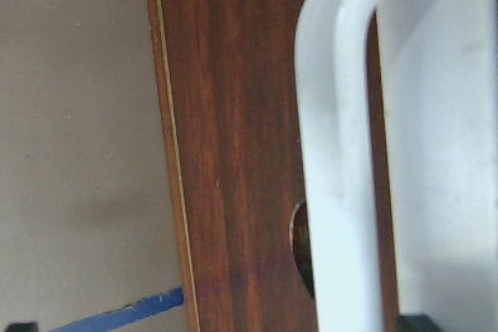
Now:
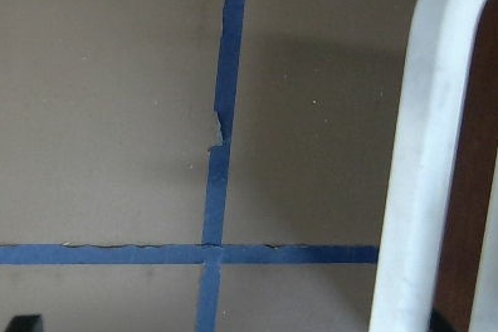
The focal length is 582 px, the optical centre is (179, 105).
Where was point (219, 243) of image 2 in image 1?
out of view
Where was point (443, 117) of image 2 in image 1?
moved
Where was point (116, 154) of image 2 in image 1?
out of view
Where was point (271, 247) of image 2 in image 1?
out of view
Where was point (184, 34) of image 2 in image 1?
out of view
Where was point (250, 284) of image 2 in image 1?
out of view
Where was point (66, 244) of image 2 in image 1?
out of view
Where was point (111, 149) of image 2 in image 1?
out of view
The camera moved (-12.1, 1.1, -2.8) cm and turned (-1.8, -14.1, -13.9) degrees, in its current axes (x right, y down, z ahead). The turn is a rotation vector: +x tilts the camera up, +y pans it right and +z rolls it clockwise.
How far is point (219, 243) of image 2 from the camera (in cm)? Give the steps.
In image 1: out of view, so can't triangulate
Estimated depth ≈ 28.5 cm
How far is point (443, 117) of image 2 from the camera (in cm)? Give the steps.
In image 1: it moved, so can't triangulate
Estimated depth ≈ 13.3 cm
